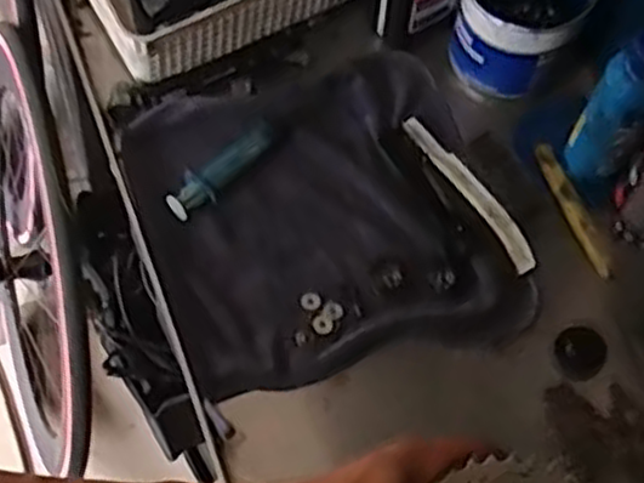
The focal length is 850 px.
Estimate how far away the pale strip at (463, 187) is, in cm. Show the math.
Opposite edges: (412, 117), (534, 270)
Real size ~ 16.0 cm
Size in the image = sqrt((534 - 412)**2 + (270 - 117)**2) = 196 px
Distance from the camera = focal length * real size / size in the image = 850 * 16.0 / 196 = 69.4 cm
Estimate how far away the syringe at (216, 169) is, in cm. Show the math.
Opposite edges: (168, 209), (274, 131)
Real size ~ 10.8 cm
Size in the image = sqrt((274 - 168)**2 + (209 - 131)**2) = 132 px
Distance from the camera = focal length * real size / size in the image = 850 * 10.8 / 132 = 69.5 cm
